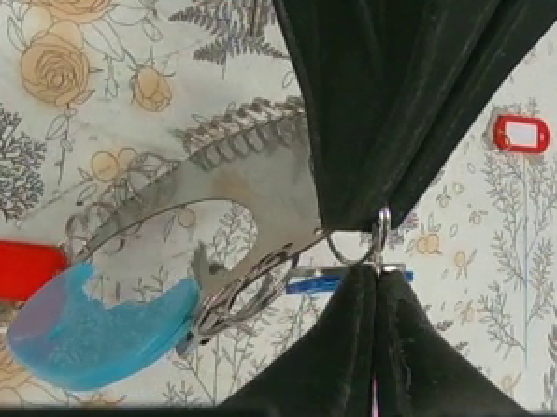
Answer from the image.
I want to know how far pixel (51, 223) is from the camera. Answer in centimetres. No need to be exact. Roughly 31 centimetres.
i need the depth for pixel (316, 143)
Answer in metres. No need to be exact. 0.15 metres.
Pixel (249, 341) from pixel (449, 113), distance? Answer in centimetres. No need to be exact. Approximately 23 centimetres.
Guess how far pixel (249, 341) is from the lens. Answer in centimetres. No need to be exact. About 35 centimetres from the camera.
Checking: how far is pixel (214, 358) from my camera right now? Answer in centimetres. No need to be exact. Its depth is about 34 centimetres.
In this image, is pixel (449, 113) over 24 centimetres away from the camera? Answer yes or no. No
